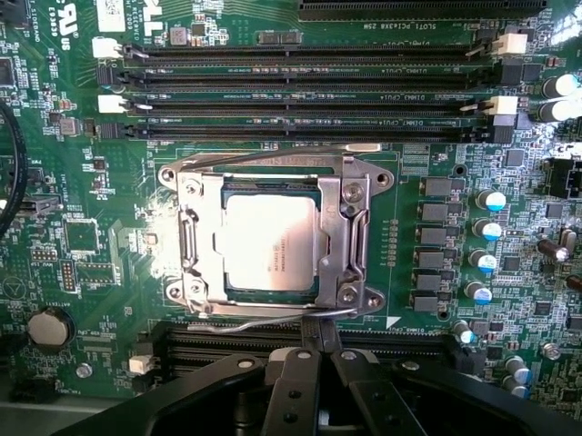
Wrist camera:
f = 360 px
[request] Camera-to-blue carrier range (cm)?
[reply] Not in view
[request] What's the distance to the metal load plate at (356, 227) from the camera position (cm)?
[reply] 15.3 cm
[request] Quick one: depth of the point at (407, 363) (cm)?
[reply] 10.2 cm
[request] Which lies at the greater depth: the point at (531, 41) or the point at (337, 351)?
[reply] The point at (531, 41)
